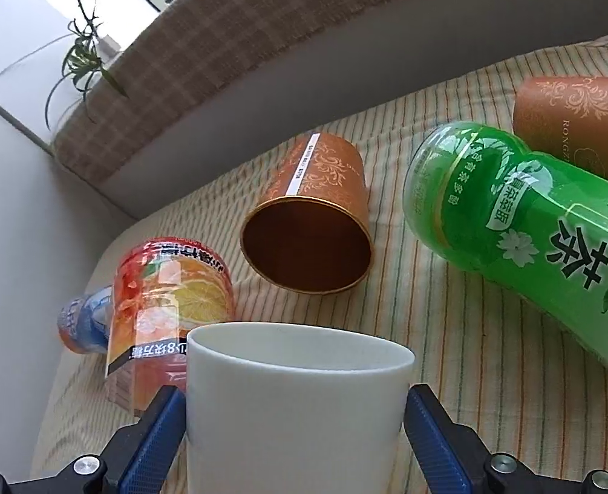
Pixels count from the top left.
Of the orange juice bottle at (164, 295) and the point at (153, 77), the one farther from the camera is the point at (153, 77).
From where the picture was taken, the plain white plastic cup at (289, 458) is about 0.08 m away.
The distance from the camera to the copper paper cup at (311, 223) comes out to 0.23 m.
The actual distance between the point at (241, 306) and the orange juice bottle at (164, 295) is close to 0.08 m.
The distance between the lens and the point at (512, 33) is 0.30 m.
